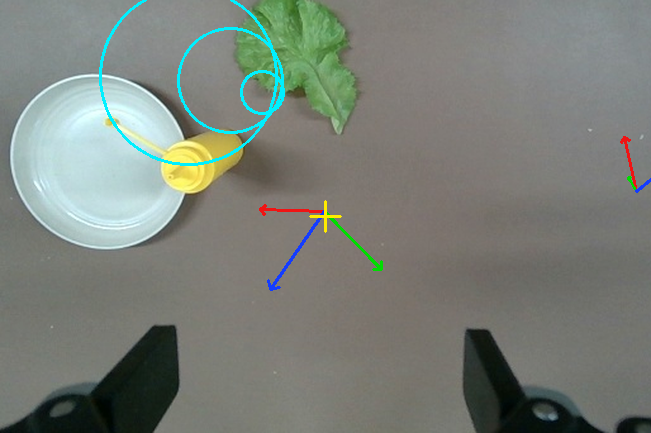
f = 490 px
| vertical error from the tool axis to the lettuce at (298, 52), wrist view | up: 13.6 cm |
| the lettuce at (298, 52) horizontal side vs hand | left |
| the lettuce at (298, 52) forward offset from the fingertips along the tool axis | 40.5 cm |
